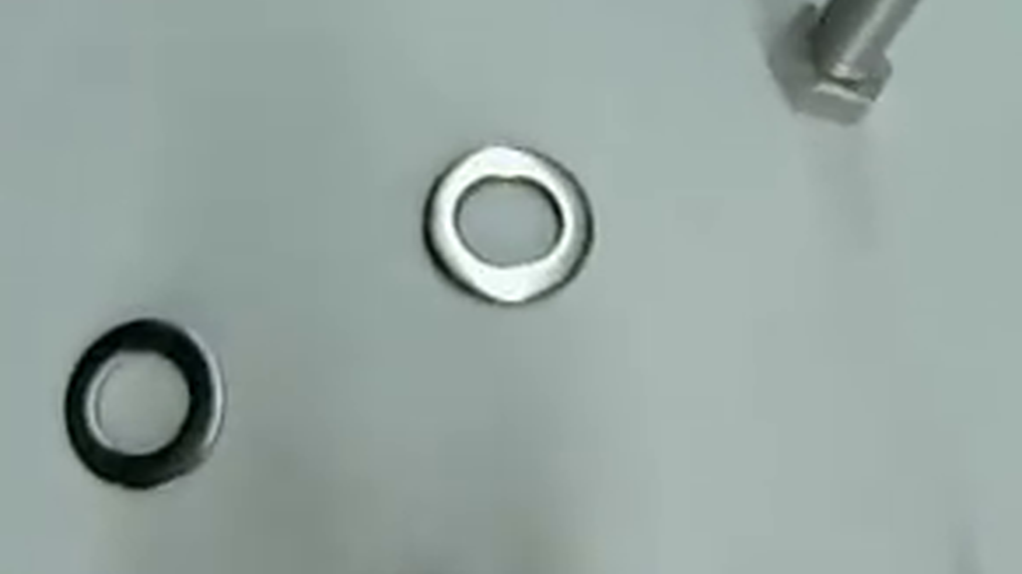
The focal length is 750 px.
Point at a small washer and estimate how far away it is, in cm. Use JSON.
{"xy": [509, 285], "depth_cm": 14.8}
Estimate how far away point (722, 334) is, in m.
0.14
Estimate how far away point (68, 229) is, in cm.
15.7
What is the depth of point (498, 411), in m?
0.14
